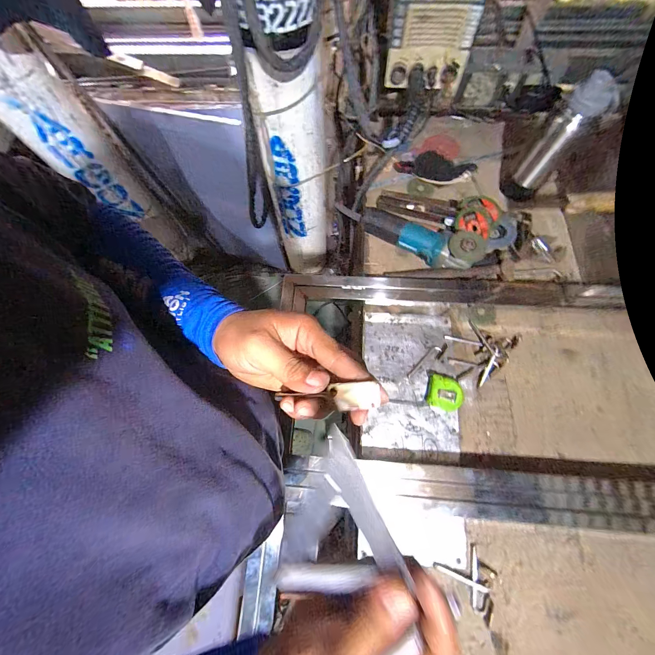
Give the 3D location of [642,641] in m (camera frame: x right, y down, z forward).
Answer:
(0.488, 0.486, 0.448)

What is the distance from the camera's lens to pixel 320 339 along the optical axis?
241 mm

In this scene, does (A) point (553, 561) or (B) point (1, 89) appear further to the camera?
(B) point (1, 89)

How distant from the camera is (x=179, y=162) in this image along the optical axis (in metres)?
1.149

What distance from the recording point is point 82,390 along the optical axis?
0.539 feet

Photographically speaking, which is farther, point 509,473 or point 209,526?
point 509,473

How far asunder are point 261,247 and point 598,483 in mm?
1436

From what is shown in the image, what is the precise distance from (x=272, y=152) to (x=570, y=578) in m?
1.184

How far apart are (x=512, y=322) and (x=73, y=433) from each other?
0.719 m

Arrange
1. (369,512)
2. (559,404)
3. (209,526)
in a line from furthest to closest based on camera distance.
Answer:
(559,404)
(209,526)
(369,512)

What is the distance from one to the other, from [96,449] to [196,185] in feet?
4.407

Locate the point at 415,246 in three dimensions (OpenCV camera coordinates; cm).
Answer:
(19.8, -18.1, 65.0)

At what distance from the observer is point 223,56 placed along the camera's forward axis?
113.7cm

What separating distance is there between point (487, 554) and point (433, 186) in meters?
0.797

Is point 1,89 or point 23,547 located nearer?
point 23,547

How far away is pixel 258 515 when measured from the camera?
1.049 ft

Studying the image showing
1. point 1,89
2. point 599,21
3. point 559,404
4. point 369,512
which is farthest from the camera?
point 599,21

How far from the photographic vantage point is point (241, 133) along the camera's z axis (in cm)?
91.1

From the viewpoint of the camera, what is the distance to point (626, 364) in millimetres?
591

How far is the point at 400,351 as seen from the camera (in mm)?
627

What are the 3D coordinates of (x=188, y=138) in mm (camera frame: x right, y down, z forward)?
(-488, -665, 1018)

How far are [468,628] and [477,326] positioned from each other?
0.529 m

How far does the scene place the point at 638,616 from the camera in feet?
1.505
